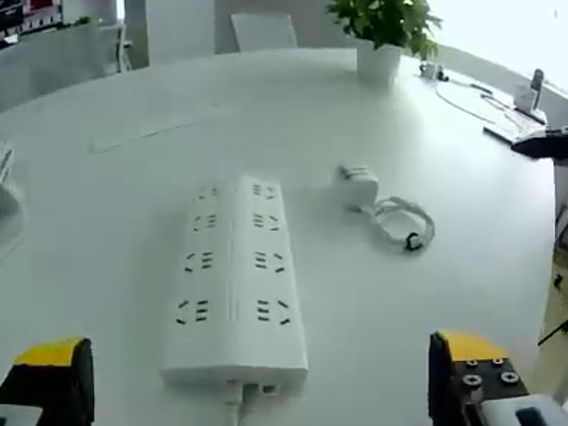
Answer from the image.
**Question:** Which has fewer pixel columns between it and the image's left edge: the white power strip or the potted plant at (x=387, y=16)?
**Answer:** the white power strip

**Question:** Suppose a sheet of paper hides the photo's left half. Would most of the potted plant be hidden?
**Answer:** no

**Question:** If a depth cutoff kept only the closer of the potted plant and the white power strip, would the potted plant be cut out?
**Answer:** yes

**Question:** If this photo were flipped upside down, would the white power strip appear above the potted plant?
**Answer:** yes

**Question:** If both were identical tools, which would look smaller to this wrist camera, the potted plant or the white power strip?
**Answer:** the potted plant

